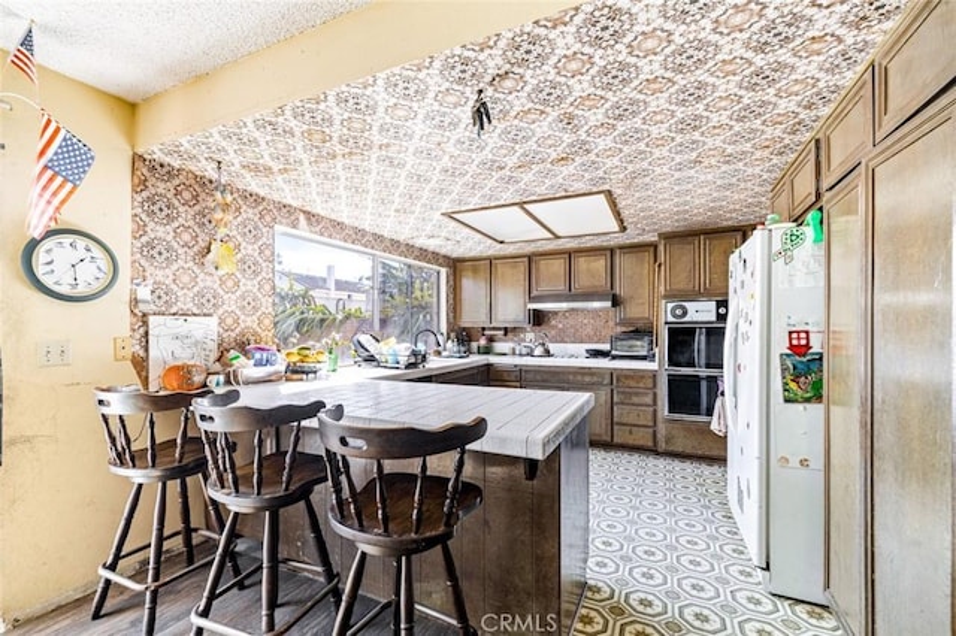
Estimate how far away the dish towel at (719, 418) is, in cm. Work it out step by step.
Opposite edges: (718, 395), (721, 437)
Physical span: about 30.2 cm
Apparent span = sqrt((721 - 718)^2 + (437 - 395)^2) = 42 px
Focal length: about 400 px
Depth = focal length * physical span / apparent span = 400 * 30.2 / 42 = 287.6 cm
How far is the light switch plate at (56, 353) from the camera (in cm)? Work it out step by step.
Opposite edges: (37, 353), (71, 353)
Physical span: about 15.1 cm
Apparent span = 71 - 37 = 34 px
Depth = focal length * physical span / apparent span = 400 * 15.1 / 34 = 177.6 cm
